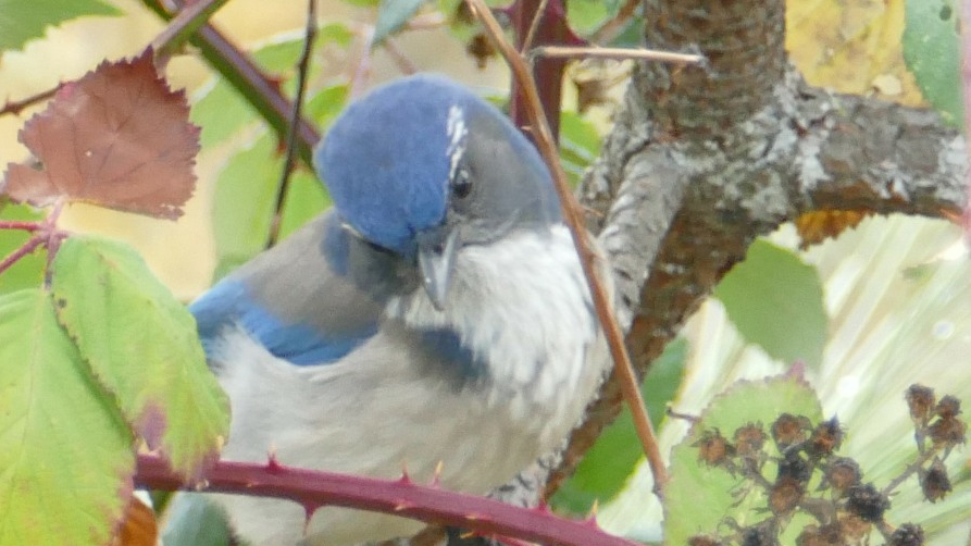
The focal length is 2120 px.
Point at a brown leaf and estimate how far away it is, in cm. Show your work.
Location: (112, 144)
Endpoints: (7, 169), (197, 129)
Span in pixels = sqrt((197 - 7)^2 + (169 - 129)^2) = 194 px
Physical span: about 5.1 cm
Distance = focal length * physical span / span in pixels = 2120 * 5.1 / 194 = 55.7 cm
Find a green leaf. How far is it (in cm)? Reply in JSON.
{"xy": [10, 458], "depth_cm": 53.1}
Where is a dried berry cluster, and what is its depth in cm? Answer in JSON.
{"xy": [829, 503], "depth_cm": 52.6}
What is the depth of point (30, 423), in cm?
53.0
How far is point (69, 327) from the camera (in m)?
0.54
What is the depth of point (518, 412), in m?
0.83
